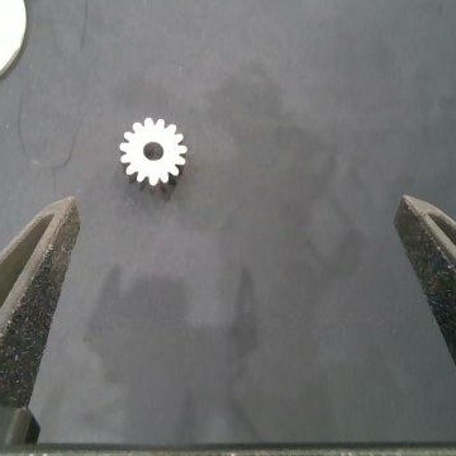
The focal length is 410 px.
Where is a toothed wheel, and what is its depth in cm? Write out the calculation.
Pixel: (152, 158)
Opposite edges: (149, 187), (156, 122)
Apparent size = sqrt((156 - 149)^2 + (187 - 122)^2) = 65 px
Physical size: about 5.0 cm
Depth = focal length * physical size / apparent size = 410 * 5.0 / 65 = 31.5 cm
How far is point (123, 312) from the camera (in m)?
0.320
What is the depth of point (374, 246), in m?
0.346
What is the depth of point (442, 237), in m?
0.103
